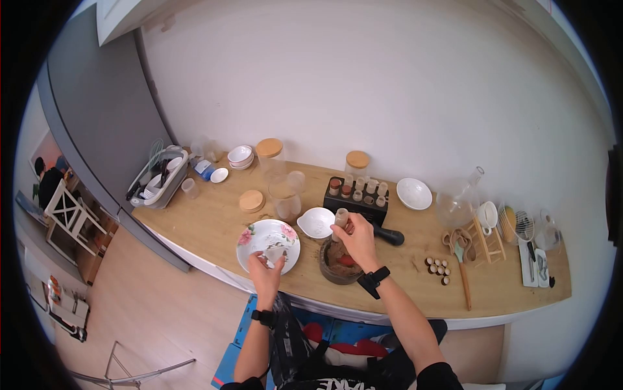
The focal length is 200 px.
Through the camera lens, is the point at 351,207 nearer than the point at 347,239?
No

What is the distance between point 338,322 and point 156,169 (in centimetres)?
130.2

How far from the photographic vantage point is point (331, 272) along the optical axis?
1.571ft

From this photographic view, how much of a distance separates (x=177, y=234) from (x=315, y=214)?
544 mm

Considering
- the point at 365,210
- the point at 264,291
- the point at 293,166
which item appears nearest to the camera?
the point at 264,291

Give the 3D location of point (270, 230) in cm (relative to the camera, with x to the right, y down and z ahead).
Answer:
(-15.7, 11.2, 63.2)

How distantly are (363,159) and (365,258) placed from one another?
0.399 metres

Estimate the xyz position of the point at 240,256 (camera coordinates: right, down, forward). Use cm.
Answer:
(-24.6, 18.9, 57.6)

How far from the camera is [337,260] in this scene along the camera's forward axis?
0.544 meters

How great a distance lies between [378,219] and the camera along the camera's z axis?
0.632m

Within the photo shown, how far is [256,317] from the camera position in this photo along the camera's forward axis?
1.156ft

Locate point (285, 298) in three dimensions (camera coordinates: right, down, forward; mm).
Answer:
(-110, 347, 610)

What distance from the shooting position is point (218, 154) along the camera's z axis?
879 millimetres

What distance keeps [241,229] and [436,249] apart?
68.5 centimetres

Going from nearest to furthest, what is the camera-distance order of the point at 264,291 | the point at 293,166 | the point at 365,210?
the point at 264,291 → the point at 365,210 → the point at 293,166

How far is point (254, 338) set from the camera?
33.6cm

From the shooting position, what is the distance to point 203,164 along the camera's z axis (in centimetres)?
80.6

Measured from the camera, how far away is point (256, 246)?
61.8 cm

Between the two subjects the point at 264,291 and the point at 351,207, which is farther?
the point at 351,207

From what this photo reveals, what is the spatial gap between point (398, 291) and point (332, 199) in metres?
0.373

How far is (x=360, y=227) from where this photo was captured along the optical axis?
408mm

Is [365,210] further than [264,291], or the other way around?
[365,210]

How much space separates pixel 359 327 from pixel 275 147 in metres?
1.012
